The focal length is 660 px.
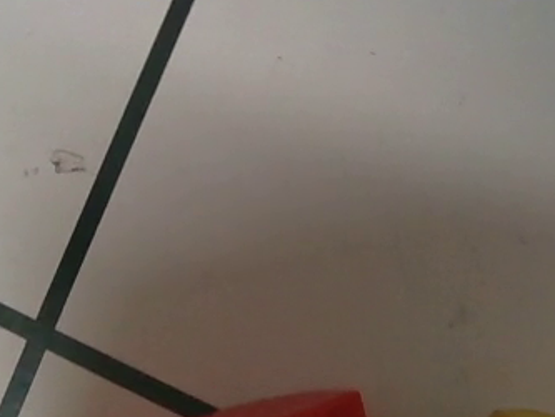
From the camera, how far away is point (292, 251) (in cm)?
11.2

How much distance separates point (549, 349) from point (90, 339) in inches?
2.98

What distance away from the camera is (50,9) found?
117 millimetres

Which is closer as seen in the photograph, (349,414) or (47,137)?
(349,414)

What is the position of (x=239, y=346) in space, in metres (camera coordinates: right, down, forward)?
(-0.007, 0.023, 0.112)

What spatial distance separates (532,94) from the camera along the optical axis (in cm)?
11.1

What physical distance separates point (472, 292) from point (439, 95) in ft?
0.107

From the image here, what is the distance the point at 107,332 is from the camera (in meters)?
0.113

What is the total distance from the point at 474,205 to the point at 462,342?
0.022 m

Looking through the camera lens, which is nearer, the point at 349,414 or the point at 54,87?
the point at 349,414

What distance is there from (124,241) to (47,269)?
0.015 metres

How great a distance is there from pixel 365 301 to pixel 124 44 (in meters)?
0.061

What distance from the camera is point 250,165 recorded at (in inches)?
4.45

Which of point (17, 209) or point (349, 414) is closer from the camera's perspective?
point (349, 414)

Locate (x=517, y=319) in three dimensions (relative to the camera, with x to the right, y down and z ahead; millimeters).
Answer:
(38, 18, 109)

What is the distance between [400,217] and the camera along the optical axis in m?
0.111

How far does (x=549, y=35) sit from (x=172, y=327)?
0.259 ft

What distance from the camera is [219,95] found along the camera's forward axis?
0.375ft

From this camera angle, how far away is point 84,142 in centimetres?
11.5

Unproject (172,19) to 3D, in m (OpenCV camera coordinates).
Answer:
(-0.019, -0.034, 0.116)

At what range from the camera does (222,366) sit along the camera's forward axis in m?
0.111
